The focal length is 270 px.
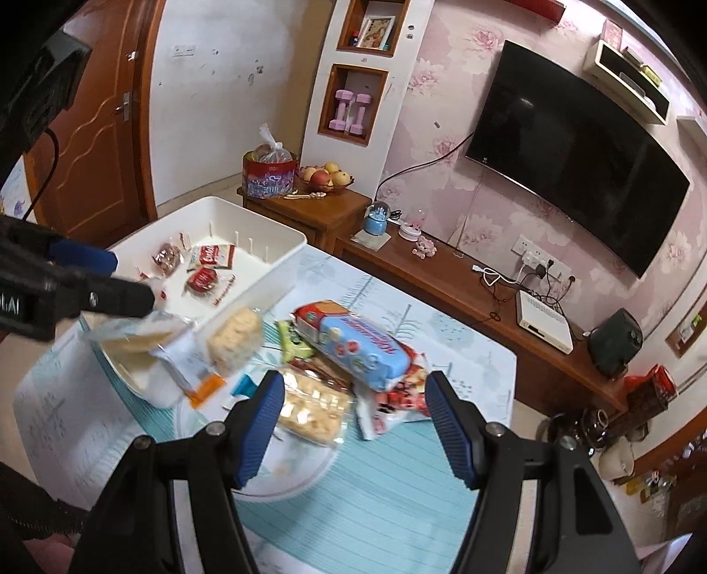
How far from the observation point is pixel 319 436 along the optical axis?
9.93 inches

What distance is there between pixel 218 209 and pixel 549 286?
142.5 centimetres

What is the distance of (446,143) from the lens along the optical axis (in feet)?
3.330

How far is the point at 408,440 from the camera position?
29.1 centimetres

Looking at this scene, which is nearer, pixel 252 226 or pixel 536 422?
pixel 252 226

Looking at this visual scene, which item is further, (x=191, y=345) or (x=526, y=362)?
(x=526, y=362)

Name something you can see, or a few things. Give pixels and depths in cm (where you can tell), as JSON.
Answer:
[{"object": "clear cracker pack", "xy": [309, 401]}, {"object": "blue cookie pack", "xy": [362, 345], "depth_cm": 28.9}, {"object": "white bin", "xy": [265, 229], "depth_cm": 41.4}]

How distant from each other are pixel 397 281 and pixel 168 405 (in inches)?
37.75

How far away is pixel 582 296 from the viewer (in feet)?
3.413

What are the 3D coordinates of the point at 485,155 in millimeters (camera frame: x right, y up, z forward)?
(552, 627, 917)

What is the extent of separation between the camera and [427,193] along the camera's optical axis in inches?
47.41

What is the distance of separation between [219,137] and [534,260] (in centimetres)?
235.1

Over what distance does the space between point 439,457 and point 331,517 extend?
14.7 cm

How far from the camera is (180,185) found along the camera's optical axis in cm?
163.9

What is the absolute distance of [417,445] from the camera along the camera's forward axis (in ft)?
0.945

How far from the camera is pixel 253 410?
0.275ft

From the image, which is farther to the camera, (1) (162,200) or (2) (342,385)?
(1) (162,200)

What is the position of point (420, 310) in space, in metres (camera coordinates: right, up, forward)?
(0.114, -0.011, 0.459)
